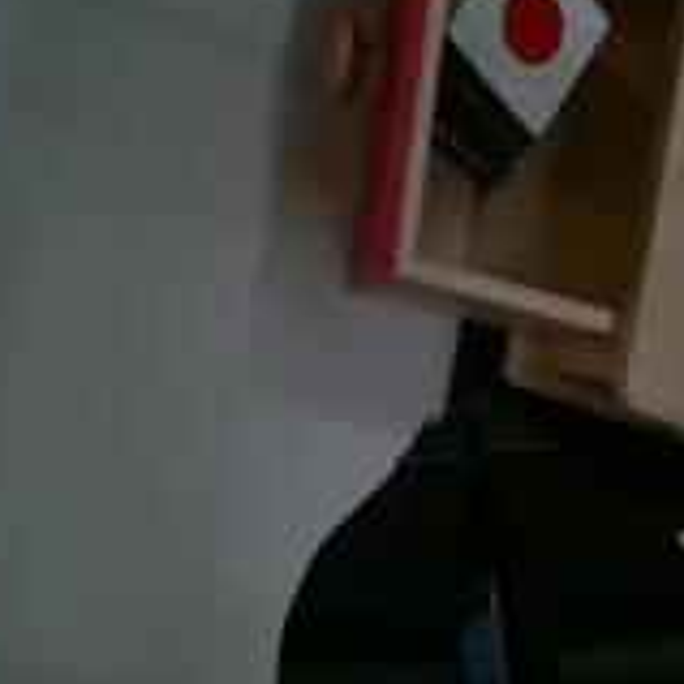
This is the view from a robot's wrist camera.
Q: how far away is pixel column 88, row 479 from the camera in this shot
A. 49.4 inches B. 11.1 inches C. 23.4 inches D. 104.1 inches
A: B
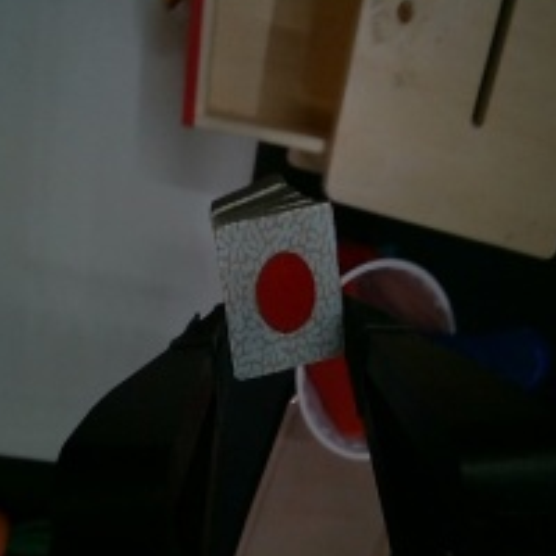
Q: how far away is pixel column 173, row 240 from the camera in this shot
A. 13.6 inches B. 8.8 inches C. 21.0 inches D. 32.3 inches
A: A
